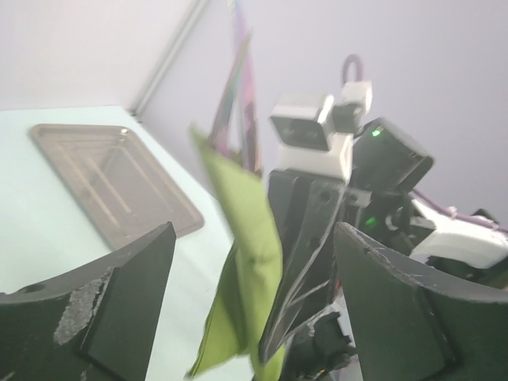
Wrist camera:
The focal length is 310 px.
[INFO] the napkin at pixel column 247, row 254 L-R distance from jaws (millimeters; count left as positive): +3
